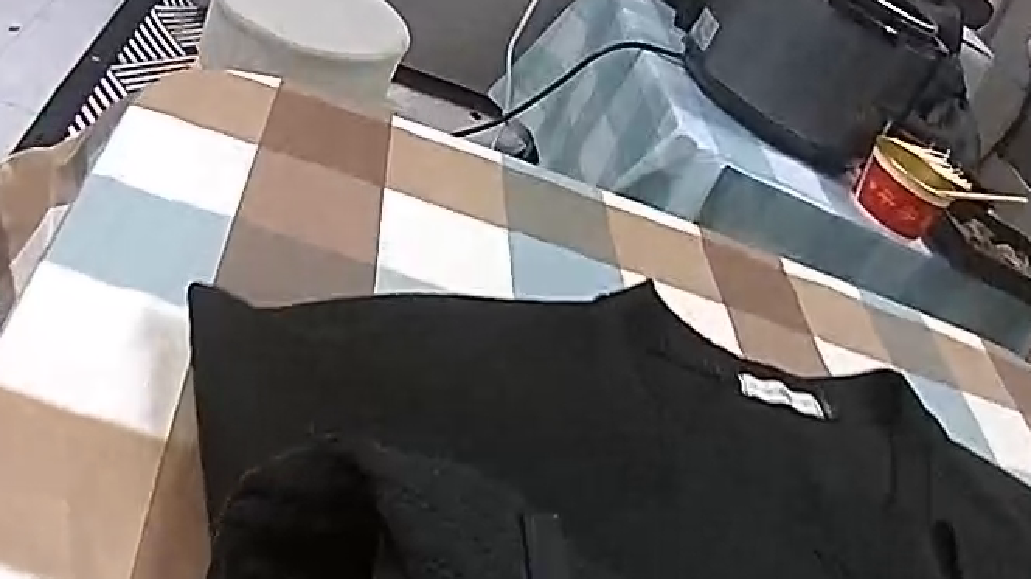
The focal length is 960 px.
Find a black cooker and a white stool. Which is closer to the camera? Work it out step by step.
Black cooker: at (825, 47), depth ≈ 110.4 cm
White stool: at (303, 27), depth ≈ 133.6 cm
Depths: 110.4 < 133.6
Closer to the camera: black cooker
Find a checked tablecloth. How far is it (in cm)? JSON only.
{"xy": [340, 187], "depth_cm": 50.9}
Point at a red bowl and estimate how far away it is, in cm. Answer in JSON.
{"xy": [909, 187], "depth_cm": 110.3}
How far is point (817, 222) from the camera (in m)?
1.112
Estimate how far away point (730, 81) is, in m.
1.187
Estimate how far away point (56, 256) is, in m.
0.381
